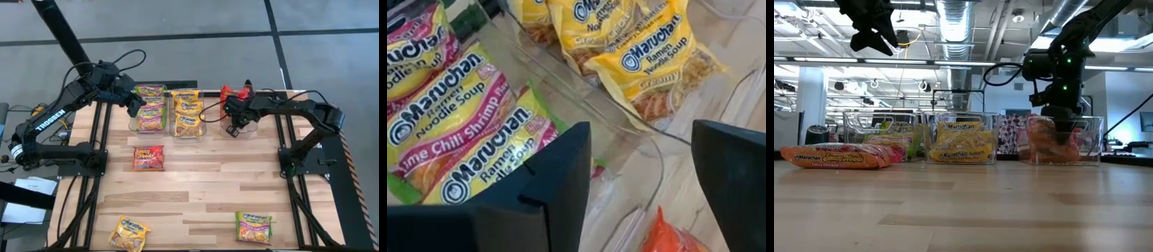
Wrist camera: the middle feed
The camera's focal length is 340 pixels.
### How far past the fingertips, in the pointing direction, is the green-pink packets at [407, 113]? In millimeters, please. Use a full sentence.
Only counting the approach direction, the green-pink packets at [407, 113] is forward of the fingertip plane by 138 mm.

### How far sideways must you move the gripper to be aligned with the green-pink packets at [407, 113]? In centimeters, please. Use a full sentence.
To line the gripper up with the green-pink packets at [407, 113], it needs to move 16.6 cm left.

